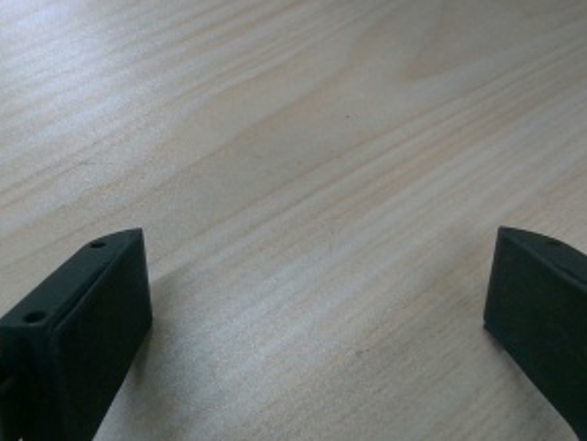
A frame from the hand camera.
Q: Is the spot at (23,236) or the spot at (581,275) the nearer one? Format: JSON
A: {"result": "spot at (581,275)"}
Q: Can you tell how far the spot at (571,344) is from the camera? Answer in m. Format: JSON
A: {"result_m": 0.070}
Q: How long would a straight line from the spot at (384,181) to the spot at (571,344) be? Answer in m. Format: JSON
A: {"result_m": 0.063}
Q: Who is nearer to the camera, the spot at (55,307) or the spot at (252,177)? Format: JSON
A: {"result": "spot at (55,307)"}
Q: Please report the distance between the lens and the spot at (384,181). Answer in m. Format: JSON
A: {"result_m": 0.122}
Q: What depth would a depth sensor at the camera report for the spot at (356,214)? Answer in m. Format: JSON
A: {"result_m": 0.117}
